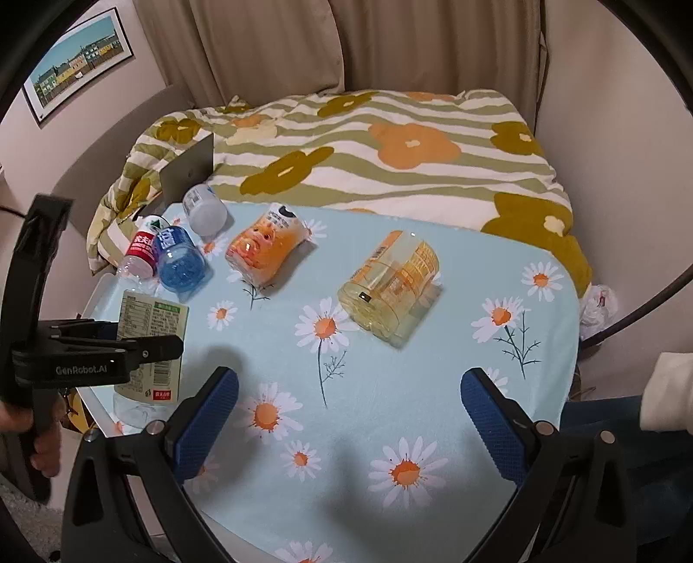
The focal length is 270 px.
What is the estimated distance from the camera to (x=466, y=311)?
0.795ft

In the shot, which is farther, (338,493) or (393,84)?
(393,84)

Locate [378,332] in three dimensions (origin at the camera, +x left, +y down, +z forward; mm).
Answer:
(-28, 35, 241)

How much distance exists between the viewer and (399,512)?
0.526 ft

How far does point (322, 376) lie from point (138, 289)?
0.339 meters

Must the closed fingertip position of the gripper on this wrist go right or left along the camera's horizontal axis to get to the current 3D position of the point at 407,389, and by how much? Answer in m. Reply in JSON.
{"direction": "right", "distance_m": 0.050}

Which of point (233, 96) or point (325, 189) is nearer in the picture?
point (325, 189)

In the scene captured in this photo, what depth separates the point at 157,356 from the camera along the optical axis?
144 mm

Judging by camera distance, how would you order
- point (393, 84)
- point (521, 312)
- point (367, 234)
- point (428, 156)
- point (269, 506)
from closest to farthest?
point (269, 506) < point (521, 312) < point (367, 234) < point (428, 156) < point (393, 84)

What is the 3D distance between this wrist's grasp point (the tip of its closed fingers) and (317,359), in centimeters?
11.9

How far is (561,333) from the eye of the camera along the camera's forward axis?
0.193 meters

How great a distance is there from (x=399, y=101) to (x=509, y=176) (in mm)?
608

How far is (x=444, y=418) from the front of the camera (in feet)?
0.645

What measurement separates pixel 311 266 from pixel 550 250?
14.18 inches

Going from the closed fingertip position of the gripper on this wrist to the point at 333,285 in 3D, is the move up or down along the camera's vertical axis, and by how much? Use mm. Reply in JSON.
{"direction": "up", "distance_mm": 46}

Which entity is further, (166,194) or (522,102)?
(522,102)

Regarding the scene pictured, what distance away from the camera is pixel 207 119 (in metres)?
1.103

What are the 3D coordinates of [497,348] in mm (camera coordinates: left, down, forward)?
(-140, 51, 217)

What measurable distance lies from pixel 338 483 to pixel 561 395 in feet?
0.646

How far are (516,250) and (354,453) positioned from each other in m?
0.277

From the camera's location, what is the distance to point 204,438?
7.7 centimetres

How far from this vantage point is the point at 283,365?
24.4 centimetres

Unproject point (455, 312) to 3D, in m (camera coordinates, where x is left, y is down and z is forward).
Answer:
(-0.105, 0.017, 0.244)

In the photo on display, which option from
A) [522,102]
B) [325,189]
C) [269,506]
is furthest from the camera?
[522,102]

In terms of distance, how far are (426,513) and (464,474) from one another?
4.6 cm

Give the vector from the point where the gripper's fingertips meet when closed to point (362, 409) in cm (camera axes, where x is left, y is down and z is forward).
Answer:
(-1.2, 6.1, 8.4)

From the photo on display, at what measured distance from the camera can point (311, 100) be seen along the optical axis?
104.8 cm
